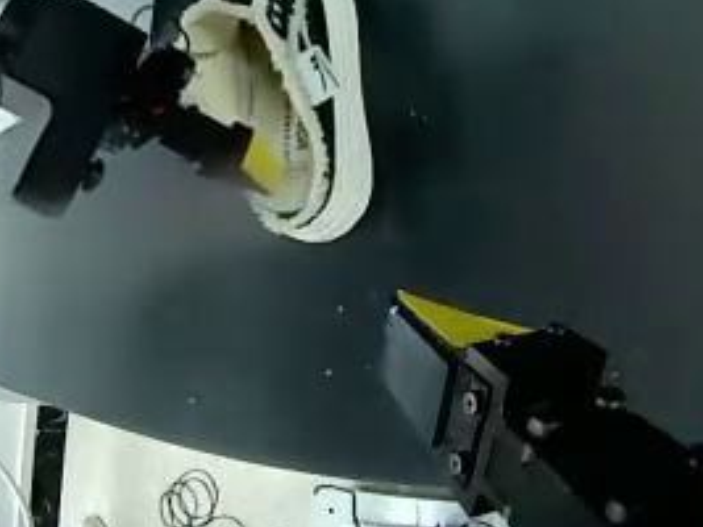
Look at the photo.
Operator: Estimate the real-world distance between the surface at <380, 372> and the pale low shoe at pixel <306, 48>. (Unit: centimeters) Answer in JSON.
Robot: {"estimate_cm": 20.9}
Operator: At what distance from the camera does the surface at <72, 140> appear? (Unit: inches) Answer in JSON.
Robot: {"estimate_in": 9.5}
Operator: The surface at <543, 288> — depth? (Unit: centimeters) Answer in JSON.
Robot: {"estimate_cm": 29.6}
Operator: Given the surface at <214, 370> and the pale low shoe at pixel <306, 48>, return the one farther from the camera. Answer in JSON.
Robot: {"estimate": "surface at <214, 370>"}
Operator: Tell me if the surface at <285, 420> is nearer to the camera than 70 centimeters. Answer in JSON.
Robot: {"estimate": true}
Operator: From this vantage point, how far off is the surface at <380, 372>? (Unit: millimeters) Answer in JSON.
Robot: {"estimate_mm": 339}
